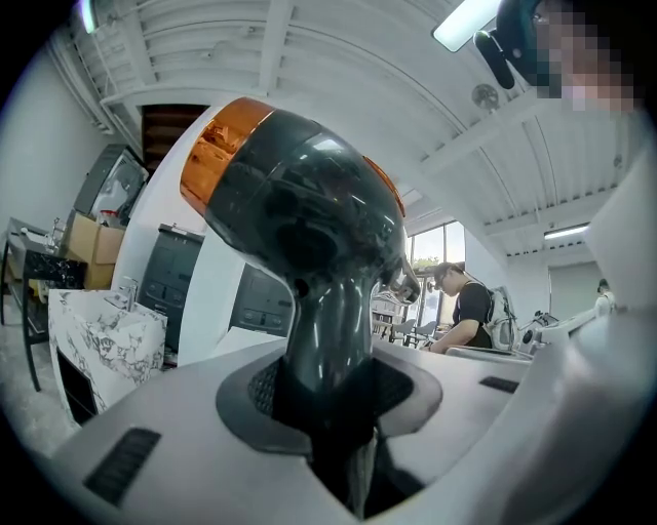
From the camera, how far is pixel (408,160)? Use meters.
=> The depth is 1.501 meters.
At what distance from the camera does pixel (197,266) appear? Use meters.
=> The camera is 0.663 meters from pixel (197,266).
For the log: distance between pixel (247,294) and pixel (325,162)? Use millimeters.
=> roughly 1223 millimeters
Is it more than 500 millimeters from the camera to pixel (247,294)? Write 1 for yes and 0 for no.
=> 1
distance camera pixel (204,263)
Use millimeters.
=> Approximately 678 millimeters.
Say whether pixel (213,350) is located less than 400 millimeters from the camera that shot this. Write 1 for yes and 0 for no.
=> 0
